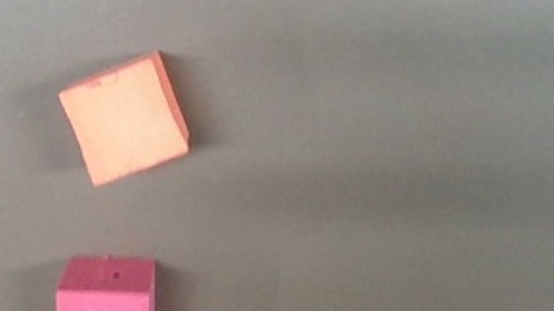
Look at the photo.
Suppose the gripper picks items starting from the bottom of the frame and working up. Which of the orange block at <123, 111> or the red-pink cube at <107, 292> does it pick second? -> The orange block
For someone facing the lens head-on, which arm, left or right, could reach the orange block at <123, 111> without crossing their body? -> Right
